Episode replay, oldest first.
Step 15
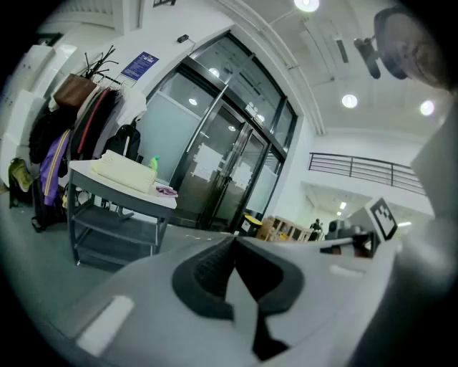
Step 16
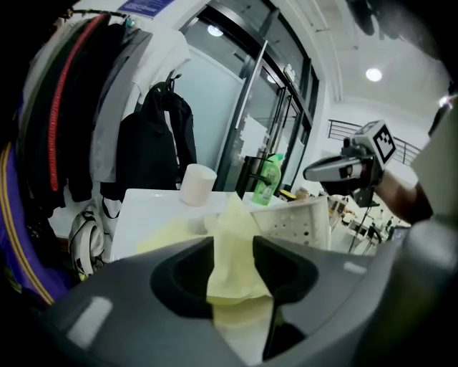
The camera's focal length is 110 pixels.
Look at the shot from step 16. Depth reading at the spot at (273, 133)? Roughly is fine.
That's 5 feet.
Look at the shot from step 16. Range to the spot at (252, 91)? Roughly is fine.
It's roughly 4 feet from the lens.
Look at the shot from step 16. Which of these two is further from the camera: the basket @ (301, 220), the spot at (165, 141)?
The spot at (165, 141).
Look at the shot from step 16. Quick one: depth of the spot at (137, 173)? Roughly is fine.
Roughly 1 foot from the viewpoint.
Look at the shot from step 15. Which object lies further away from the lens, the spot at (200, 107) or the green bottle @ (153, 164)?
Looks like the spot at (200, 107).
